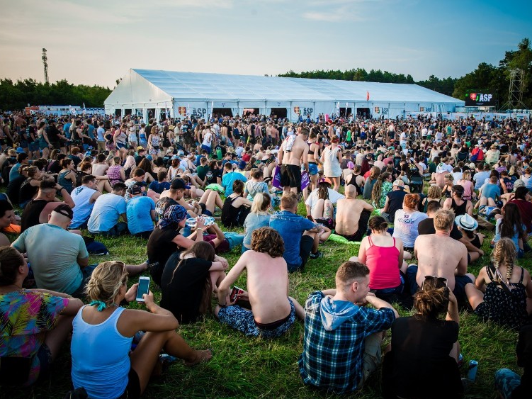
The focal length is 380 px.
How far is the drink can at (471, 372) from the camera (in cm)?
302.5
